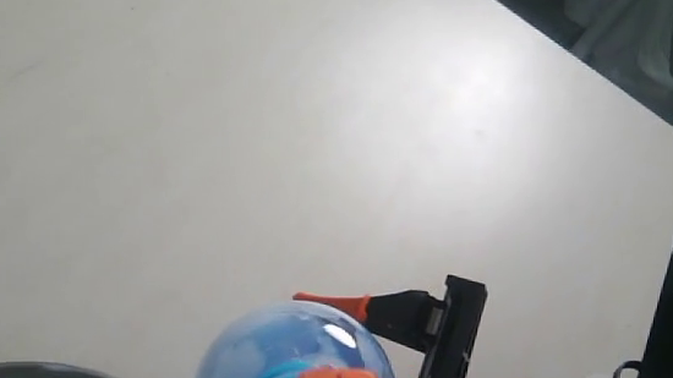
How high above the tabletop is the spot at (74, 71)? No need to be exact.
About 0 cm
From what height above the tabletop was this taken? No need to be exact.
About 40 cm
